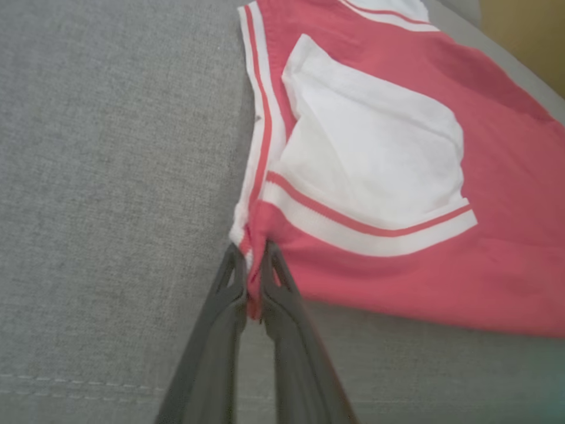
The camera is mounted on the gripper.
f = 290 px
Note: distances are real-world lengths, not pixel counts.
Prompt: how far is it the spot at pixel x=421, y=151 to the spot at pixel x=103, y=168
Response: 186 mm.

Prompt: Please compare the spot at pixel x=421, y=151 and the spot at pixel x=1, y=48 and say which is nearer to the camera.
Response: The spot at pixel x=1, y=48.

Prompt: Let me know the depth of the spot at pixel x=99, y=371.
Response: 99 mm.

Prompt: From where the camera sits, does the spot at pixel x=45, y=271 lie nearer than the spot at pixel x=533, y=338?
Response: Yes.

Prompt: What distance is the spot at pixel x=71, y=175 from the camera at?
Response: 110 mm.

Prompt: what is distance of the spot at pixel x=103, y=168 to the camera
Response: 116 mm.

